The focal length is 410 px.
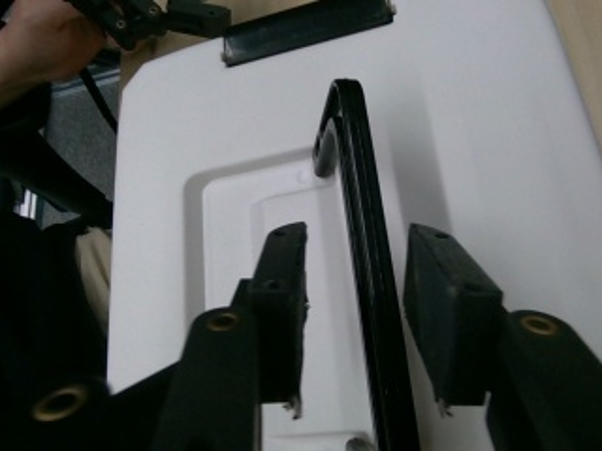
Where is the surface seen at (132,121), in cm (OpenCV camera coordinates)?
(-7.4, -4.6, 18.2)

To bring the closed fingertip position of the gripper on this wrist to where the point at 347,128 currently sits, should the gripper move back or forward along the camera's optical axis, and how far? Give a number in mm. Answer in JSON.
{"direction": "back", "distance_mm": 21}

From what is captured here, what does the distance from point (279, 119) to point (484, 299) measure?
0.374 ft

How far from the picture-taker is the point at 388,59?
0.505ft

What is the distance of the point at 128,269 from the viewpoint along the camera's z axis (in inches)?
6.35

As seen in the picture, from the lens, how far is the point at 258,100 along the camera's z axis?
0.165 meters

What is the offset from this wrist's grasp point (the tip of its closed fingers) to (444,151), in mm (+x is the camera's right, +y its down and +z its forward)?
(37, -32, 28)

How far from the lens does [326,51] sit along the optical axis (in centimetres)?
16.2

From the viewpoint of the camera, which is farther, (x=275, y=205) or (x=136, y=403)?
(x=275, y=205)

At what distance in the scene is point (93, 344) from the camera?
15.43 inches

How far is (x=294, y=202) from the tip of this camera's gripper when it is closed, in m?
0.044

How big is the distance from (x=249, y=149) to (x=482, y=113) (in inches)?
3.38

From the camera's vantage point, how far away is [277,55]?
169 mm

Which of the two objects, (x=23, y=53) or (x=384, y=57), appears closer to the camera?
(x=384, y=57)

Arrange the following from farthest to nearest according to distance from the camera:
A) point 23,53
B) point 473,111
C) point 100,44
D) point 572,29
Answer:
point 100,44
point 23,53
point 572,29
point 473,111

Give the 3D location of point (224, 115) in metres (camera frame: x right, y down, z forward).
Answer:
(-0.031, -0.045, 0.167)

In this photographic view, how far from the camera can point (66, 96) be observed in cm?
133.5

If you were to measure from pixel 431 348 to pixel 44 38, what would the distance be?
388mm

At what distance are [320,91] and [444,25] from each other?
52mm

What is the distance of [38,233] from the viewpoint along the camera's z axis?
0.451 m

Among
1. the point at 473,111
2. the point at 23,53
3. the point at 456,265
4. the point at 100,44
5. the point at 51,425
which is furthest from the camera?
the point at 100,44

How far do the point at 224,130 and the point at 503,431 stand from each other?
5.47 inches

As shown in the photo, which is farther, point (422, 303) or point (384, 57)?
point (384, 57)

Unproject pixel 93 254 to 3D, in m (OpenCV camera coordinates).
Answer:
(-0.216, 0.030, 0.432)

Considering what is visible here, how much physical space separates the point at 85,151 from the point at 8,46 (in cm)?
101.3

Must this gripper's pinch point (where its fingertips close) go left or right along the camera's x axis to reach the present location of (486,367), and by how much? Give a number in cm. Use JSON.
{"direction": "right", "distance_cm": 2.0}

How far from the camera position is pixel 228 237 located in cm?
15.6
